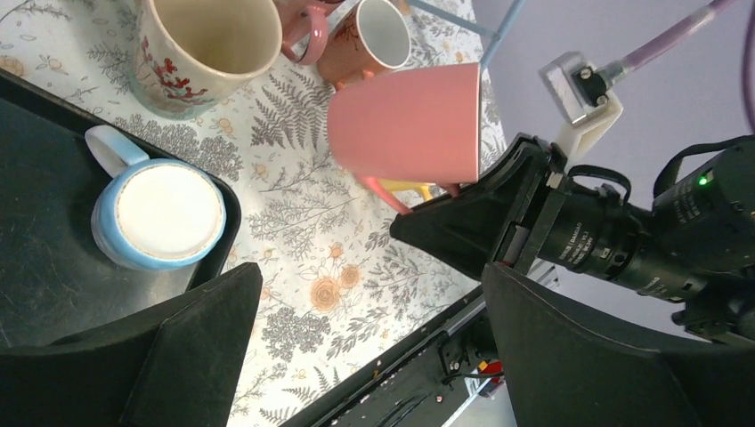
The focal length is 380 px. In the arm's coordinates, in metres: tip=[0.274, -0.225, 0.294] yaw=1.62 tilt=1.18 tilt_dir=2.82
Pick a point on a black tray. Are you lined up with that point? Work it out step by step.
Black tray: at (67, 291)
Where the gripper would land if lowered vertically: (180, 274)
Error right in the picture: about -0.083 m
Error up in the picture: about -0.015 m
Picture right, in the arm's axes = (cos(yaw), sin(yaw)) = (cos(1.62), sin(1.62)) = (-0.049, 0.999)
Picture up, in the arm's axes = (-sin(yaw), cos(yaw)) = (-0.999, -0.049)
Move = error right * picture right + error up * picture up = -0.083 * (-0.049, 0.999) + (-0.015) * (-0.999, -0.049) = (0.019, -0.082) m
Target = tip + move = (0.274, -0.225) + (0.019, -0.082) = (0.293, -0.307) m
Length of the move = sqrt(0.019^2 + (-0.082)^2) = 0.084 m
Lined up (within 0.02 m)? 0.084 >= 0.02, so no
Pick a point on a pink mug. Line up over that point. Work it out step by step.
Pink mug: at (401, 115)
Where the gripper would land if lowered vertically: (180, 274)
Error right in the picture: about 0.063 m
Error up in the picture: about 0.097 m
Picture right, in the arm's axes = (cos(yaw), sin(yaw)) = (cos(1.62), sin(1.62)) = (-0.049, 0.999)
Picture up, in the arm's axes = (-sin(yaw), cos(yaw)) = (-0.999, -0.049)
Move = error right * picture right + error up * picture up = 0.063 * (-0.049, 0.999) + 0.097 * (-0.999, -0.049) = (-0.100, 0.058) m
Target = tip + move = (0.274, -0.225) + (-0.100, 0.058) = (0.174, -0.167) m
Length of the move = sqrt((-0.100)^2 + 0.058^2) = 0.116 m
Lined up already (within 0.02 m)? 0.116 >= 0.02, so no
